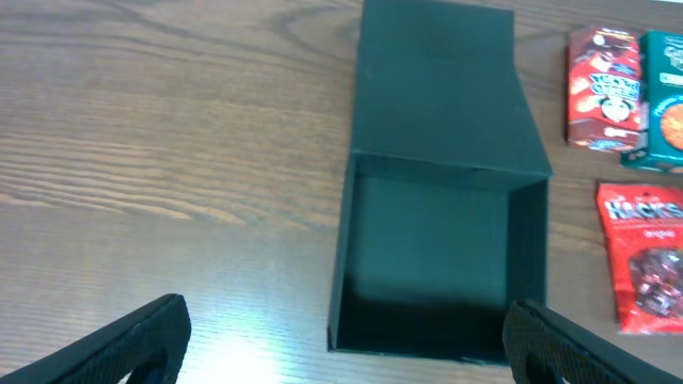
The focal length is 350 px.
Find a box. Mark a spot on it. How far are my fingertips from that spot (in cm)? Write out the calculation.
Where the fingertips would meet: at (340, 314), depth ≈ 9.5 cm
Box: at (444, 219), depth ≈ 40.5 cm
Forward = object depth - fingertip depth = 40.5 - 9.5 = 31.0 cm
Right of the fingertips ≈ 11.8 cm
Down from the fingertips ≈ -0.2 cm
Total distance = sqrt(forward^2 + right^2 + down^2) = sqrt(31.0^2 + 11.8^2 + (-0.2)^2) = 33.2 cm
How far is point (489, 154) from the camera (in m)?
0.34
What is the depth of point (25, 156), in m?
0.39
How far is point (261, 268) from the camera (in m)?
0.39
